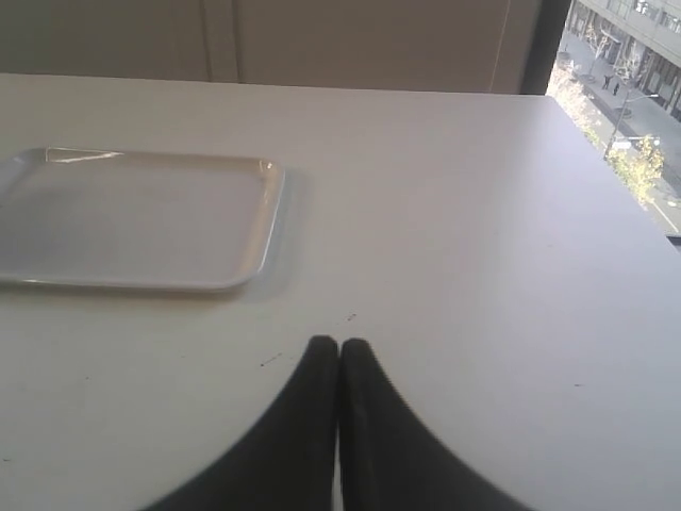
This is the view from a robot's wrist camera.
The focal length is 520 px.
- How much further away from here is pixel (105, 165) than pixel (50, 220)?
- roughly 8.1 cm
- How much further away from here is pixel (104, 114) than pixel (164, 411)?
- roughly 34.3 cm
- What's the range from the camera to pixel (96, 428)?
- roughly 28.8 cm
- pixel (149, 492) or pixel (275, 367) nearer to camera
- pixel (149, 492)
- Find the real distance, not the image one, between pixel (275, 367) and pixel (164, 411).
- roughly 6.7 cm
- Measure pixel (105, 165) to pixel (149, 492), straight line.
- roughly 35.9 cm
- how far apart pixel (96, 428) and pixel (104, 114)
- roughly 45.7 cm
